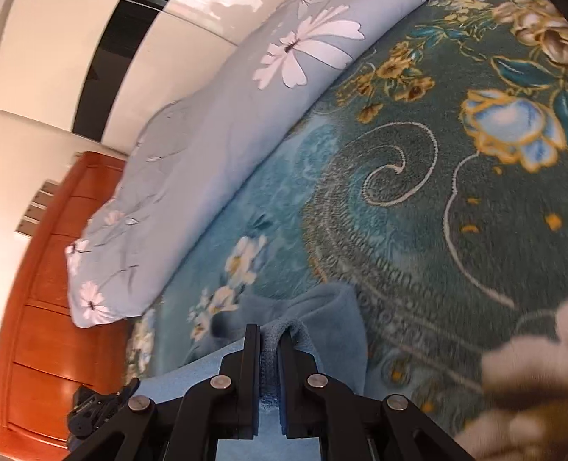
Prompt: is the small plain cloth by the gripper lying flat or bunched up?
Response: it's bunched up, with a fold raised at the gripper's fingers.

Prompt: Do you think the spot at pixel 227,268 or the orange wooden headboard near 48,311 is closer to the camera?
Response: spot at pixel 227,268

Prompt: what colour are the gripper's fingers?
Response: the gripper's fingers are black.

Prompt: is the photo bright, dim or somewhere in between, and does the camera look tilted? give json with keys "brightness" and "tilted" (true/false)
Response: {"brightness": "in between", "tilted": true}

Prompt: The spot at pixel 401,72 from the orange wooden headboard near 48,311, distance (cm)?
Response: 125.8

